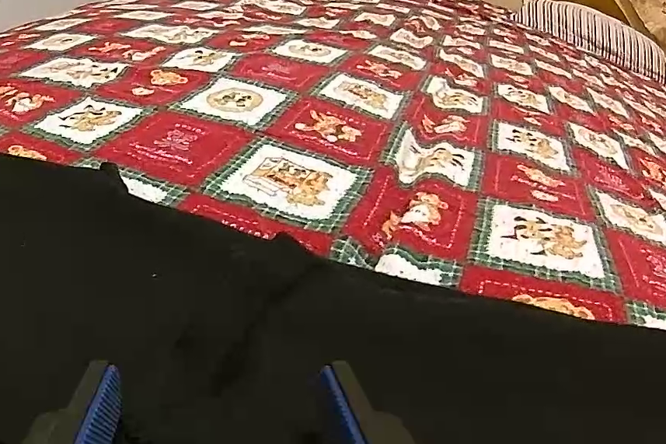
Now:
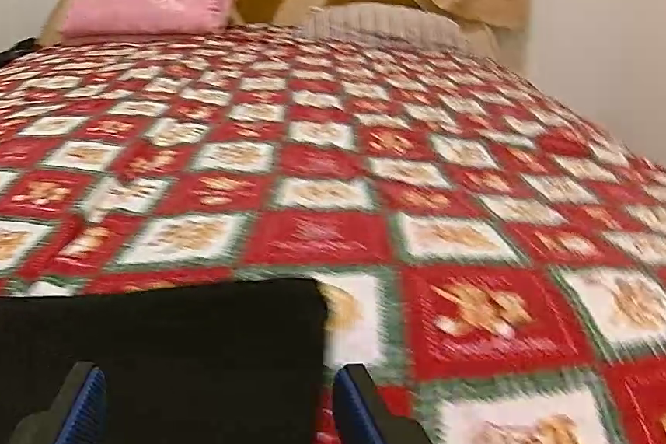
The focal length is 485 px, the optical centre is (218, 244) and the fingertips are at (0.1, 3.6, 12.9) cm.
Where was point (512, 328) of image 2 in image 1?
out of view
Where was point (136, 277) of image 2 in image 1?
[519, 280]
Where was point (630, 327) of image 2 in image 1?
out of view
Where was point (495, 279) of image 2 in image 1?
out of view
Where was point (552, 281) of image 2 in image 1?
out of view
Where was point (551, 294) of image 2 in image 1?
out of view
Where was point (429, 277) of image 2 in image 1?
out of view
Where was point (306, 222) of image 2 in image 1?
[651, 254]
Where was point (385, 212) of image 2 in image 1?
out of view
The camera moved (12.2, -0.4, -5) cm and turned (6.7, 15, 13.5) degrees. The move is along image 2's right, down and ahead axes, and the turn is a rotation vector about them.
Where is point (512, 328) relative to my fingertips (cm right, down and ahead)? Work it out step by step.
Same point in image 1: out of view, so can't triangulate
Depth: about 18.4 cm
Right of the camera: about 13.0 cm
Down from the camera: about 3.7 cm
From the fingertips = (right, down, depth) - fingertips = (13.0, 3.7, 18.4) - (0.1, 3.6, 12.9) = (12.9, 0.1, 5.5) cm
Would closing now pinch that exact spot? no
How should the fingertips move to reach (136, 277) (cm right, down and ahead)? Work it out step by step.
Same point in image 1: (519, 280)
Lens distortion: too large to triangulate
Depth: about 26.0 cm
Right of the camera = (x - centre x) * depth / focal length = (136 - 218) * 26.0 / 485 = -4.4 cm
Down from the camera = (y - centre y) * depth / focal length = (277 - 244) * 26.0 / 485 = 1.8 cm
From the fingertips = (right, down, depth) - fingertips = (-4.4, 1.8, 26.0) - (0.1, 3.6, 12.9) = (-4.5, -1.8, 13.1) cm
Would closing now pinch that exact spot? no
